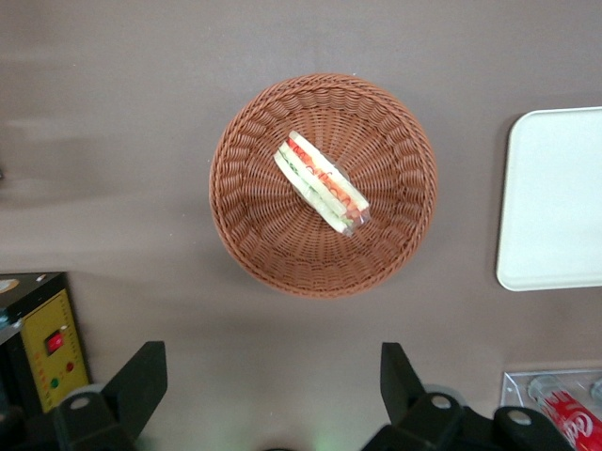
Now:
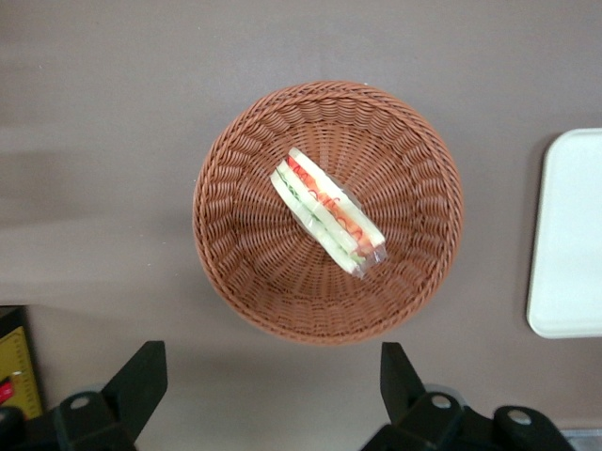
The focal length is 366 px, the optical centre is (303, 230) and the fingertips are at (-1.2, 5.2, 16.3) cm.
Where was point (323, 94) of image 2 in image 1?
[317, 85]
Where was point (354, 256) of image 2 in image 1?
[344, 219]
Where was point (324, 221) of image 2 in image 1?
[319, 191]
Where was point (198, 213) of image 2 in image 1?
[214, 188]
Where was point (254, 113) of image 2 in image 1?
[259, 102]
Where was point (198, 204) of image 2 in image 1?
[213, 180]
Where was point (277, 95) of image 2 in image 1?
[279, 86]
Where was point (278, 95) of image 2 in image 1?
[279, 86]
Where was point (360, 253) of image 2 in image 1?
[349, 216]
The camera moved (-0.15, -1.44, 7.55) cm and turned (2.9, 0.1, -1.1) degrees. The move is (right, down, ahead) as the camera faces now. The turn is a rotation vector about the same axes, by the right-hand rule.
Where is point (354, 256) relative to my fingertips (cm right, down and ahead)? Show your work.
Match in image 1: (344, 219)
Lens distortion: small
Without the rotation = (344, 219) rotated by (-2.9, -0.1, 1.1) degrees = (343, 238)
Parallax in y = 238 - 256 = -18 px
Pixels from centre = 238 - 230 = 8 px
Depth = (focal length * move down - pixels from centre * move ahead) / parallax = (366 * (-1.44) - 8 * 7.55) / (-18) = (-527.04 - 60.4) / (-18) = -587.44 / (-18) = 32.6 cm
Right of the camera = (x - centre x) * depth / focal length = (354 - 303) * 32.6 / 366 = 4.5 cm
Down from the camera = (y - centre y) * depth / focal length = (256 - 230) * 32.6 / 366 = 2.3 cm
From the fingertips = (right, down, depth) - fingertips = (4.5, 2.3, 32.6) - (-1.2, 5.2, 16.3) = (5.7, -2.9, 16.3) cm
Would the fingertips close on that exact spot? no
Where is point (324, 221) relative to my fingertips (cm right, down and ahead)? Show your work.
Match in image 1: (319, 191)
Lens distortion: small
Without the rotation = (319, 191) rotated by (-2.9, -0.1, 1.1) degrees = (319, 210)
Parallax in y = 210 - 221 = -11 px
Pixels from centre = 210 - 230 = -20 px
Depth = (focal length * move down - pixels from centre * move ahead) / parallax = (366 * (-1.44) - (-20) * 7.55) / (-11) = (-527.04 - (-151)) / (-11) = -376.04 / (-11) = 34.2 cm
Right of the camera = (x - centre x) * depth / focal length = (324 - 303) * 34.2 / 366 = 2.0 cm
Down from the camera = (y - centre y) * depth / focal length = (221 - 230) * 34.2 / 366 = -0.8 cm
From the fingertips = (right, down, depth) - fingertips = (2.0, -0.8, 34.2) - (-1.2, 5.2, 16.3) = (3.2, -6.0, 17.9) cm
Would the fingertips close on that exact spot? no
